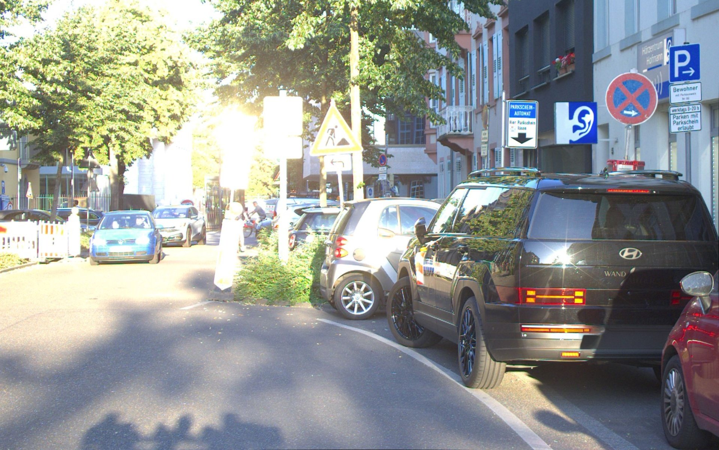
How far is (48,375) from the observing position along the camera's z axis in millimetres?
11060

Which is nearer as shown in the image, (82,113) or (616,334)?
(616,334)

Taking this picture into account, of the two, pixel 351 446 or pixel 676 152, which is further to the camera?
pixel 676 152

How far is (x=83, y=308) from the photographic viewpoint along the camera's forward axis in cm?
1833

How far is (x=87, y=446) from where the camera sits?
7.89 metres

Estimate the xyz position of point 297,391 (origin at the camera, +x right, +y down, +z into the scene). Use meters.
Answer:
(-0.47, 1.34, 10.12)

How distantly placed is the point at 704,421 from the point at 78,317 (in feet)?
34.9

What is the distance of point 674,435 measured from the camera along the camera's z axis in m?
7.89

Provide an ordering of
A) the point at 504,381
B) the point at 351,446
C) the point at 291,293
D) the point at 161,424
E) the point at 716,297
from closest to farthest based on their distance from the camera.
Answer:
the point at 716,297 < the point at 351,446 < the point at 161,424 < the point at 504,381 < the point at 291,293

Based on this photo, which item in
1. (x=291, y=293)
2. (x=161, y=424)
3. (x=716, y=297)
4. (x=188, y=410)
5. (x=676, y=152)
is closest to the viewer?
(x=716, y=297)

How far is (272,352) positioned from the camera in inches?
499

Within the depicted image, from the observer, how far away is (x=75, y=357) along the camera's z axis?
482 inches

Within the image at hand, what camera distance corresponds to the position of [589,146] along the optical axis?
24609mm

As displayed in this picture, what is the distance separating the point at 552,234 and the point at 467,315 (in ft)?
4.87

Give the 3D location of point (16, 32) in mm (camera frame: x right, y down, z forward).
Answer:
(-7993, -4378, 30097)

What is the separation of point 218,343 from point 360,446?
5.53 metres

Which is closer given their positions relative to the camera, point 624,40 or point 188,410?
point 188,410

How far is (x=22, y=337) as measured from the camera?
14.1 meters

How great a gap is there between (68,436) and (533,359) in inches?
132

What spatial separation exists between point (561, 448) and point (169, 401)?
10.5ft

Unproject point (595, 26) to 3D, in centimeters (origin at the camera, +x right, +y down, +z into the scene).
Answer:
(493, -399, 2653)

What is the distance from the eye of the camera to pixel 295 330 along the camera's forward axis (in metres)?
14.7

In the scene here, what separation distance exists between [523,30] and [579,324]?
1031 inches
